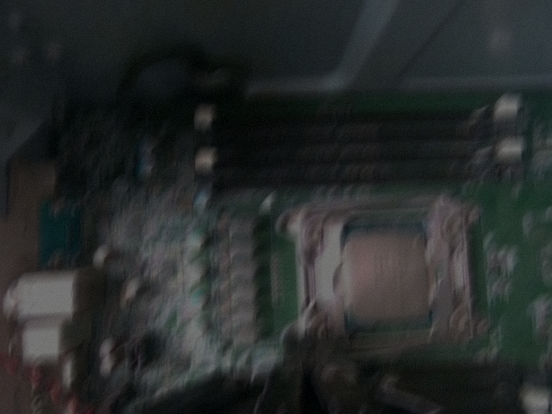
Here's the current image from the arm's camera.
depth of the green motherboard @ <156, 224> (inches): 7
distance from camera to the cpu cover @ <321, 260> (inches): 6
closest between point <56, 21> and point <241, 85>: point <56, 21>
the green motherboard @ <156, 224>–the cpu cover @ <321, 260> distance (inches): 3
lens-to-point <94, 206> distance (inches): 7
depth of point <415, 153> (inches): 7
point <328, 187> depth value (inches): 7
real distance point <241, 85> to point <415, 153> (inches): 4
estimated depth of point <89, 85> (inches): 6
